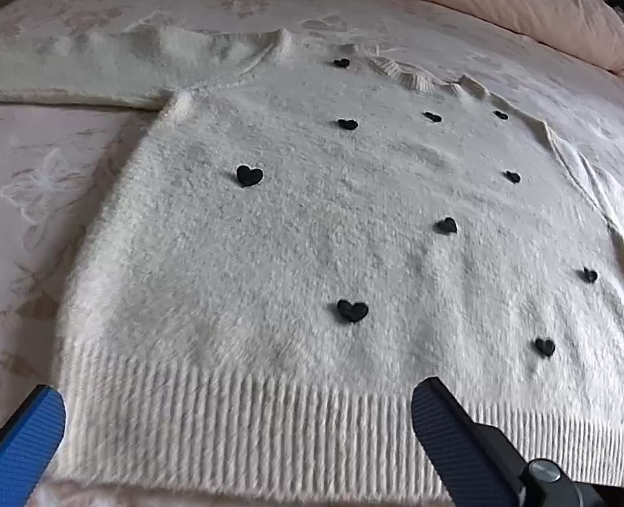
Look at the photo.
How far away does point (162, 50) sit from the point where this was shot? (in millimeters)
Around 417 millimeters.
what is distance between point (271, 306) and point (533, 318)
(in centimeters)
Around 20.0 centimeters.
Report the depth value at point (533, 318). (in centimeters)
Around 29.1 centimeters.
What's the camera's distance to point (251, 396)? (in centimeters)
Around 20.5 centimeters.
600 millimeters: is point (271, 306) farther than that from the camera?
No.
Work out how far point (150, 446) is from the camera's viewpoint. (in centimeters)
Around 17.7 centimeters.
